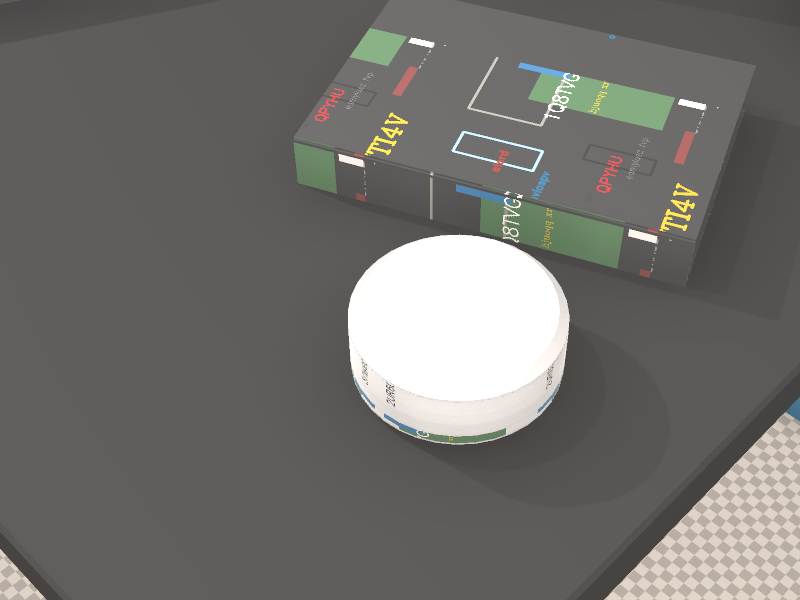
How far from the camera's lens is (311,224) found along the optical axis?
21.88 inches

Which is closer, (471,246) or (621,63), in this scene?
(471,246)

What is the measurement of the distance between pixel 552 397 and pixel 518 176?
0.347 ft

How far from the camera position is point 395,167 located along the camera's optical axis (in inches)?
21.34

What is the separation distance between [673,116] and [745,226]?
0.059 metres

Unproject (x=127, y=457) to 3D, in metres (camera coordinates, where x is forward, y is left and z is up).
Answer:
(0.473, 0.104, -0.060)

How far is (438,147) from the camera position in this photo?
547 mm

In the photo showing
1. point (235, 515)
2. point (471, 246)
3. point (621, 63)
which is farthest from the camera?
point (621, 63)

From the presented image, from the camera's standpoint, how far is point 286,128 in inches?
23.64

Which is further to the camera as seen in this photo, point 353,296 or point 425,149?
point 425,149

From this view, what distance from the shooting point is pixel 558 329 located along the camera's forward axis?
467 mm

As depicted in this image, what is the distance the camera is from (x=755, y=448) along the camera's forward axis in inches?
55.10

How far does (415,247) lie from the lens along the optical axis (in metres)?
0.496

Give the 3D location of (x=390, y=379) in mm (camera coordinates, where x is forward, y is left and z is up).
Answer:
(455, 3, -29)

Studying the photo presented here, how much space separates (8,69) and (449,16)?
0.227m

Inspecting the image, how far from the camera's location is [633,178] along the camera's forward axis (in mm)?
532

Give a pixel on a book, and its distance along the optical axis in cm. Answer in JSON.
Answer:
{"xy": [530, 133], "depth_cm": 55.3}

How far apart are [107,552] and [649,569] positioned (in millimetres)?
949
